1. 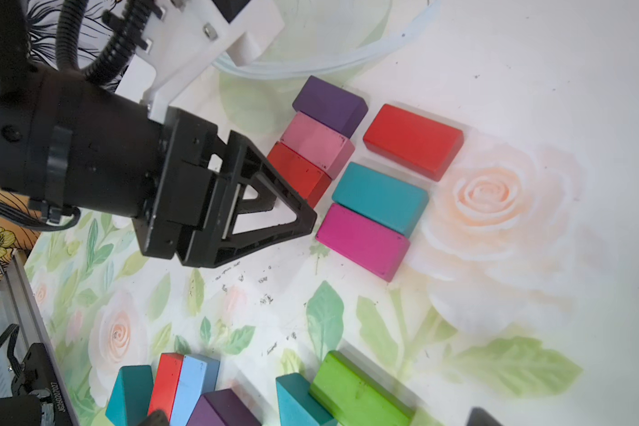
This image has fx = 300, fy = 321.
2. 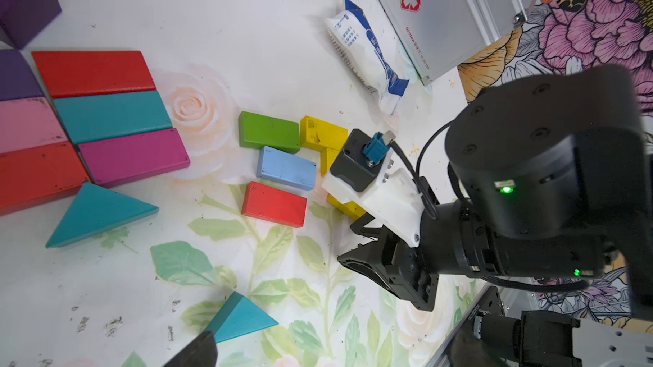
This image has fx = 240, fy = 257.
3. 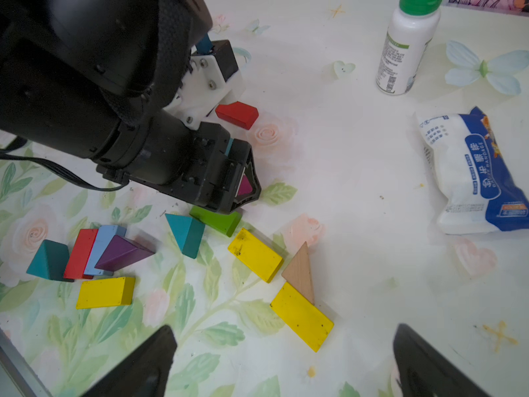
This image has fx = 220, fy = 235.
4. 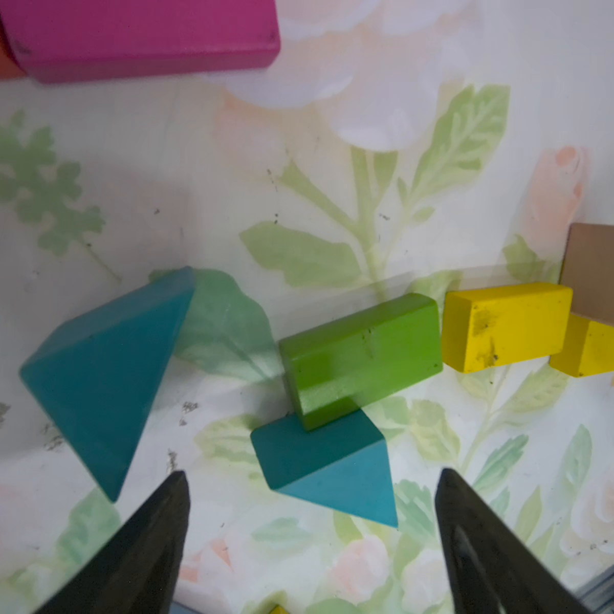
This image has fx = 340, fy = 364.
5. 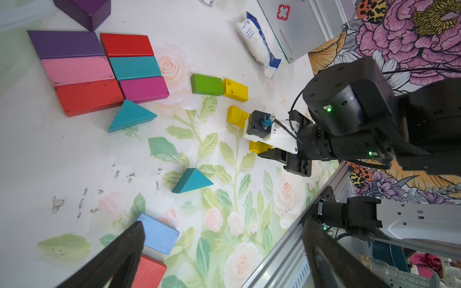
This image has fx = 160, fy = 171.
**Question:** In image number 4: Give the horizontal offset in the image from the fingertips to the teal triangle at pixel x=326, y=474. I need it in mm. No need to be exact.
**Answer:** It's 3 millimeters right.

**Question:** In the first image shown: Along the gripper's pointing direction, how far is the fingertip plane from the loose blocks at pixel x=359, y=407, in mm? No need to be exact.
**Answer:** About 61 millimeters.

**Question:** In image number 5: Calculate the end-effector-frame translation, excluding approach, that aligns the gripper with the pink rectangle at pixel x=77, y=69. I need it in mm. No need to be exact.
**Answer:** 172 millimeters left and 71 millimeters up, then it's aligned.

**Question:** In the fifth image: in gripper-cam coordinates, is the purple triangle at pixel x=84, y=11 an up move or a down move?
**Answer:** Camera frame says up.

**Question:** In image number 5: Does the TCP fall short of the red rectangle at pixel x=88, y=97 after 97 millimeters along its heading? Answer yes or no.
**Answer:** Yes

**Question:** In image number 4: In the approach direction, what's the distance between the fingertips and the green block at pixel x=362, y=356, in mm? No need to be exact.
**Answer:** Approx. 38 millimeters.

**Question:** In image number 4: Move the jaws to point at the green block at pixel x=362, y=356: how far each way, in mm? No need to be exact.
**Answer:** About 16 millimeters right and 15 millimeters up.

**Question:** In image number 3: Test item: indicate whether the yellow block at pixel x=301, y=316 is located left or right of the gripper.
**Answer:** right

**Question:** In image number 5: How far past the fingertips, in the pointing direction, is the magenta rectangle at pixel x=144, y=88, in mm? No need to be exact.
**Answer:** That'd be 174 millimeters.

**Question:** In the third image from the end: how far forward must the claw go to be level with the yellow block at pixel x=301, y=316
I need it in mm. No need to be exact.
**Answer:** About 87 millimeters, forward only.

